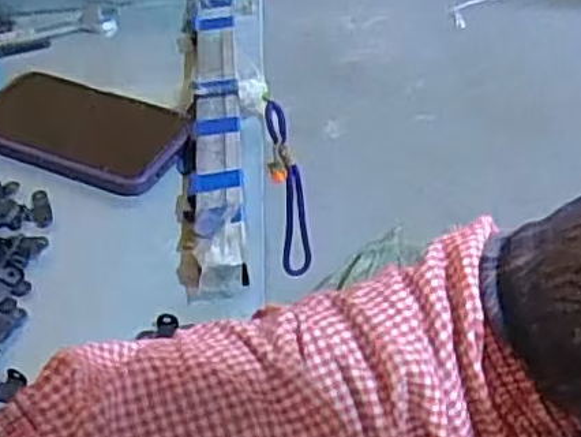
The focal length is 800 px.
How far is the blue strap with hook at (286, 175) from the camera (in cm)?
62.3
